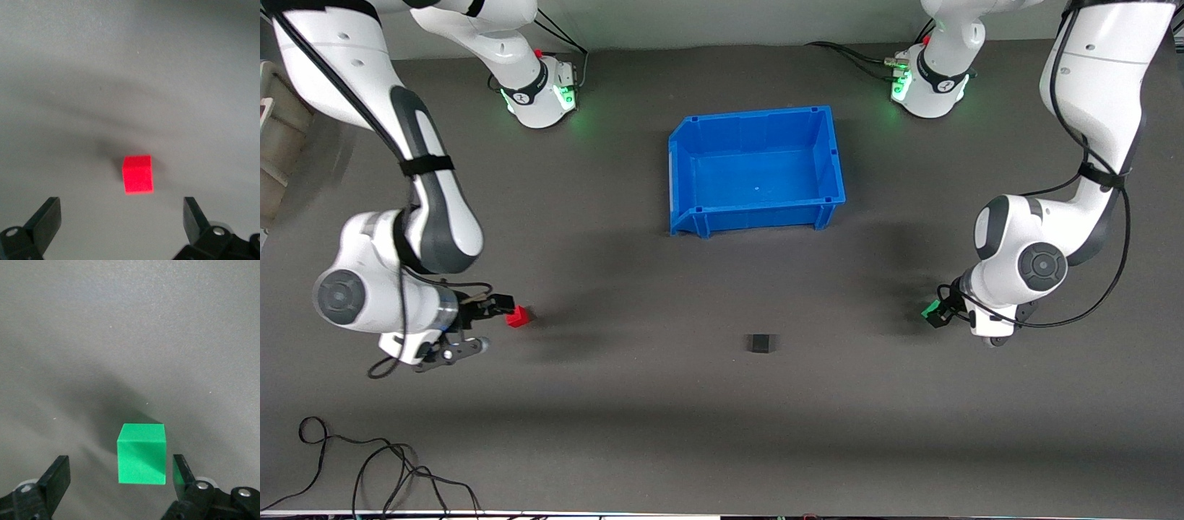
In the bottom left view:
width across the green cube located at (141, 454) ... 3.4 centimetres
